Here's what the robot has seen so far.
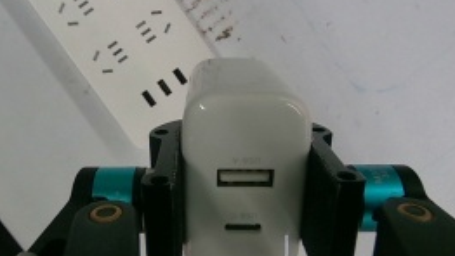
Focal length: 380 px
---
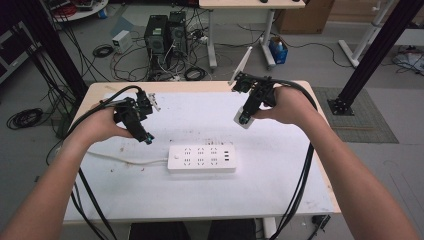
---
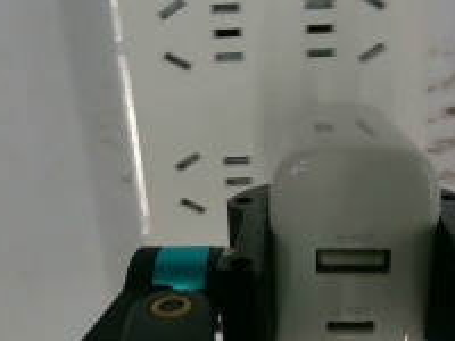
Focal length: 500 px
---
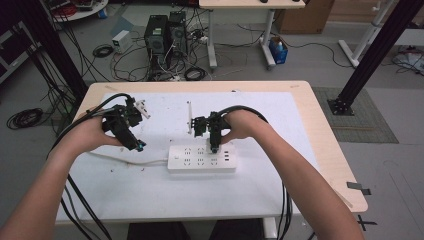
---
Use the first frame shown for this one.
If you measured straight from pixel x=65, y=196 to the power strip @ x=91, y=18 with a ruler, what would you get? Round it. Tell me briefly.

roughly 6 inches

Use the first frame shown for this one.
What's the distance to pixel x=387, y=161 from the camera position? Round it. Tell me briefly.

Depth: 13 inches.

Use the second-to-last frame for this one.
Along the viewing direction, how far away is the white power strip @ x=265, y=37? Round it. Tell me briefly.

5 inches.

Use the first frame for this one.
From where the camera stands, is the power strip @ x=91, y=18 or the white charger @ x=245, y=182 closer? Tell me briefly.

Should be the white charger.

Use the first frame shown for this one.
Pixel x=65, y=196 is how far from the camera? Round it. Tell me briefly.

About 12 inches.

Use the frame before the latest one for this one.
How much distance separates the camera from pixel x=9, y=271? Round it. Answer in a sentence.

Pixel x=9, y=271 sits about 8 inches away.

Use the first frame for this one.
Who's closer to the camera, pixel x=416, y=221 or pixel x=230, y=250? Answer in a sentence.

That would be pixel x=416, y=221.

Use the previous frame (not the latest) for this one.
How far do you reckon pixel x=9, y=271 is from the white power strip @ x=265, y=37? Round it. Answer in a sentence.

That's roughly 5 inches.

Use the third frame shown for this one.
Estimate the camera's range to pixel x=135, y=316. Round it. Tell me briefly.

3 inches from the camera.

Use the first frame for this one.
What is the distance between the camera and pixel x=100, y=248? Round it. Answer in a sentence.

It's 2 inches away.

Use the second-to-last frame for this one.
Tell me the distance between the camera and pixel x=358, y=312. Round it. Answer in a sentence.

I'd say 4 inches.

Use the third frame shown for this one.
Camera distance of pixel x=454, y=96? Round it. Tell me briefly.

6 inches.

